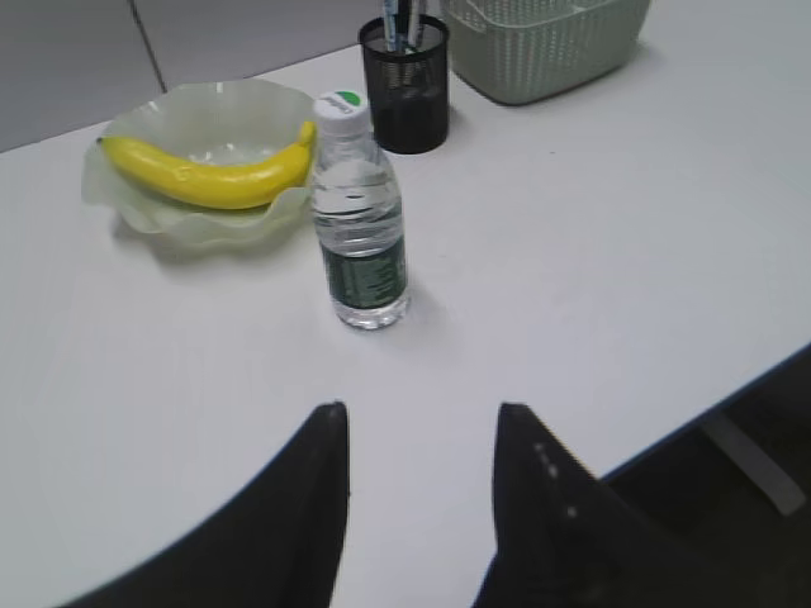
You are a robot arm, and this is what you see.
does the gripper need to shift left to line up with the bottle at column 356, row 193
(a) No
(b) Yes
b

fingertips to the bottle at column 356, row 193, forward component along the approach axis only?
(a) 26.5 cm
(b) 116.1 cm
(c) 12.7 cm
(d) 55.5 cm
a

